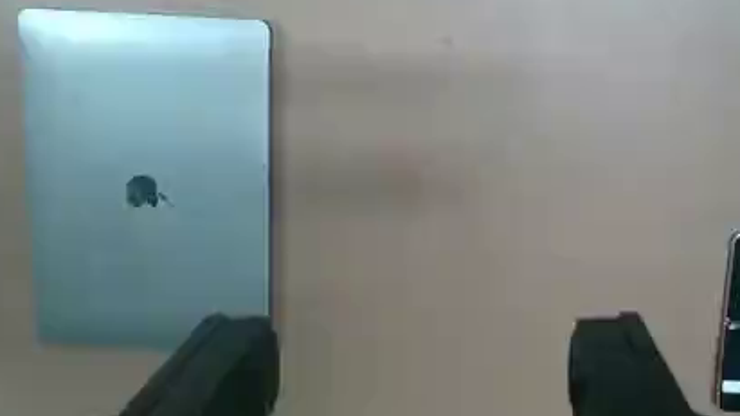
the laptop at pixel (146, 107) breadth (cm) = 22
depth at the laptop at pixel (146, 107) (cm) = 59
